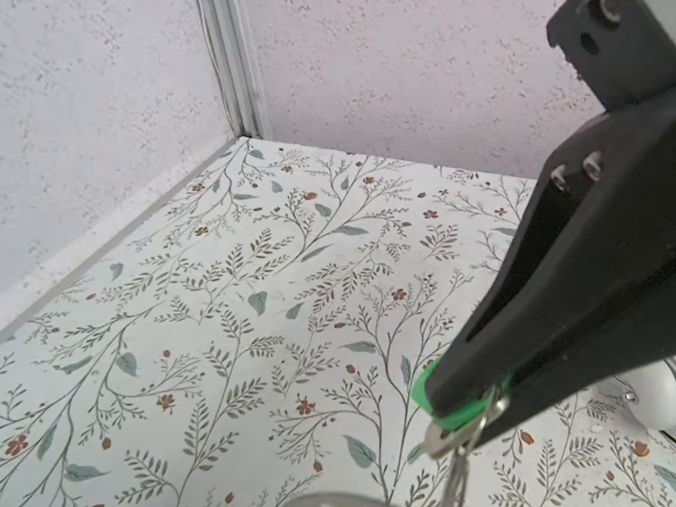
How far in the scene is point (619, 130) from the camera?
10.9cm

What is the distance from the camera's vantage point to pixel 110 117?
67.6cm

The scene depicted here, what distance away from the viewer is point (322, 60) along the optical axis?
0.76 metres

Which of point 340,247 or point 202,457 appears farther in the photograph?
point 340,247

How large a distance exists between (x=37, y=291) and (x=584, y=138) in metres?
0.59

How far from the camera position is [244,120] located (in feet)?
2.78

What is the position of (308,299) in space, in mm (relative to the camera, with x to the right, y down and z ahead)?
(-25, 41, 534)

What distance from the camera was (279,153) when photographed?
755 millimetres

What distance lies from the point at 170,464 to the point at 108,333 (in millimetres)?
162

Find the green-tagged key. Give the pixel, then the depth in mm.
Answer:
[446,442], 115 mm

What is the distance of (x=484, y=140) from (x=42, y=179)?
0.50 metres

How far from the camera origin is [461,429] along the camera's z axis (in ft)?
0.38

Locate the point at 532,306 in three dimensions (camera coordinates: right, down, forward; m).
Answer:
(0.040, 0.010, 0.107)

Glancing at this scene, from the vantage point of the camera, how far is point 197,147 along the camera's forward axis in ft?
2.60

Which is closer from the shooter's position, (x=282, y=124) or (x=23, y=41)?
(x=23, y=41)

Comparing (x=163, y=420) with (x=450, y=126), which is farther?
(x=450, y=126)

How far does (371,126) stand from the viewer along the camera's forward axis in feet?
2.55

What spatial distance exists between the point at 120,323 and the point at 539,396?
50.0 cm
